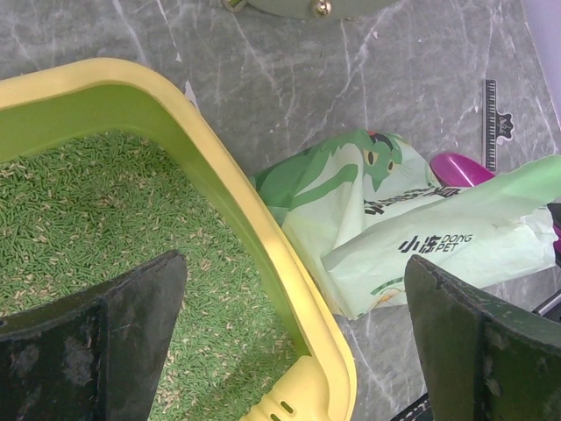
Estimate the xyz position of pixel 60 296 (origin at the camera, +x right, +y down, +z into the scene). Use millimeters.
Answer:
(-172, 67, 309)

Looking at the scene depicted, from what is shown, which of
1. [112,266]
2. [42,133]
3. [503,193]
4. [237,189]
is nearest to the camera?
[503,193]

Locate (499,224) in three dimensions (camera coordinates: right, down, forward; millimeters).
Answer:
(142, 9, 234)

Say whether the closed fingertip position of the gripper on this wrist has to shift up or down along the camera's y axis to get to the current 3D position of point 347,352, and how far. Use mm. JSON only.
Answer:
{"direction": "down", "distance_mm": 106}

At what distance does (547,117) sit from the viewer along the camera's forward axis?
0.611 metres

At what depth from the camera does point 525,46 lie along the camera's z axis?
610 mm

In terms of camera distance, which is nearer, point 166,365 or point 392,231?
point 392,231

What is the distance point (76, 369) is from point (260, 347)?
0.306 m

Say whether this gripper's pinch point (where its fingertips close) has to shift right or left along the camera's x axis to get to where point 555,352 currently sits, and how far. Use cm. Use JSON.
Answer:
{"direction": "right", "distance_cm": 3.7}

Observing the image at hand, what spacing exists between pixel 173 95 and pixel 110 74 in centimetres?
3.5

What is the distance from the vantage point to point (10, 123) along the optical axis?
239 mm

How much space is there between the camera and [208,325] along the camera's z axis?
0.339 metres

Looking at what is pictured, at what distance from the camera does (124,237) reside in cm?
33.4

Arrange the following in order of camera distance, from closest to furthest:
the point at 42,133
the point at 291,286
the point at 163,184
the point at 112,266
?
the point at 291,286, the point at 42,133, the point at 112,266, the point at 163,184

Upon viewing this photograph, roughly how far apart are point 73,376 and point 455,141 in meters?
0.545

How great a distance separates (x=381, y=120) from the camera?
47.6 centimetres

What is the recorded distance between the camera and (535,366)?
0.194 ft

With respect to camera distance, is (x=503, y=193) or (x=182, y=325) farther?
(x=182, y=325)

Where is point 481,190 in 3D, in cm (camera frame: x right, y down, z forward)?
(10.1, -1.0, 18.1)

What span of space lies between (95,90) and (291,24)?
0.938 feet

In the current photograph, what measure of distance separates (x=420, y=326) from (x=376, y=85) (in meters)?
0.417

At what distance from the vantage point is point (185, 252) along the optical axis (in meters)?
0.348

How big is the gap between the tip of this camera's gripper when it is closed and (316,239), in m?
0.134

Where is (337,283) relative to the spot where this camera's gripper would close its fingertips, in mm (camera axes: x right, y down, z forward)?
(28, 25, 71)

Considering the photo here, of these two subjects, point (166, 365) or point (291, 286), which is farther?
point (166, 365)

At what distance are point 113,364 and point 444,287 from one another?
8.9 centimetres

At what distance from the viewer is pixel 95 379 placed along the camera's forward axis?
90mm
